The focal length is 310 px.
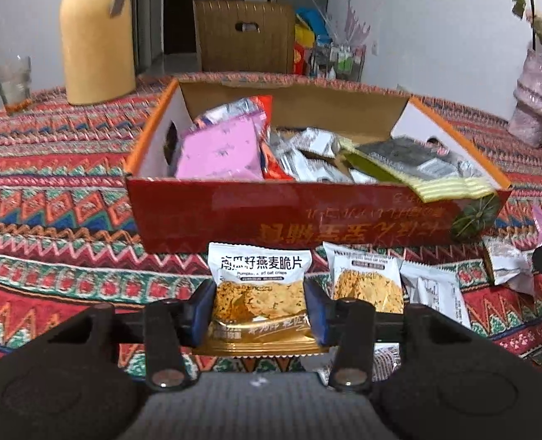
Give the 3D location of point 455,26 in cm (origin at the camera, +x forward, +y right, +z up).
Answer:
(92.7, 76.4, 77.9)

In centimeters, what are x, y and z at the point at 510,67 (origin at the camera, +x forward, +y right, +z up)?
(70.2, 79.4, 48.9)

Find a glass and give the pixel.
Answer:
(13,83)

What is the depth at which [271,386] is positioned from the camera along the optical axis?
0.058m

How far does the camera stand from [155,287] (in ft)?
0.659

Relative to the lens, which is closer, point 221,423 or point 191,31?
point 221,423

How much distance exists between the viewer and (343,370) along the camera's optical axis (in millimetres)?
64

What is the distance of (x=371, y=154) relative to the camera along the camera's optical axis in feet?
0.916

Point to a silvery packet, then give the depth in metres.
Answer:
(507,265), 0.221 metres

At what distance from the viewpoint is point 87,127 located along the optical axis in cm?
38.2

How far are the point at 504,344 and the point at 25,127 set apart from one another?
26.42 inches

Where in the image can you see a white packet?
[432, 294]

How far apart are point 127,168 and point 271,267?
0.367ft

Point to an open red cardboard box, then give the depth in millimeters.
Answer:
(307,216), 211 millimeters

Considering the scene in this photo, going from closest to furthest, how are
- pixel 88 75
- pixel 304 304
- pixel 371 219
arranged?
pixel 304 304, pixel 371 219, pixel 88 75

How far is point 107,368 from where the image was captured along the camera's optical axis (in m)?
0.056

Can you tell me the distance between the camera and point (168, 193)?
18.5 cm

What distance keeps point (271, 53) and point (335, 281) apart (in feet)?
3.556

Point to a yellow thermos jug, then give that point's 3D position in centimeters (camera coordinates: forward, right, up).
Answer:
(97, 28), at (37.9, -28.1, 31.1)

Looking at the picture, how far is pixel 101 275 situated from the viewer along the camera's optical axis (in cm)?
20.1

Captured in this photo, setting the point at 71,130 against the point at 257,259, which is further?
the point at 71,130

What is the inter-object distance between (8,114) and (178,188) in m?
0.551
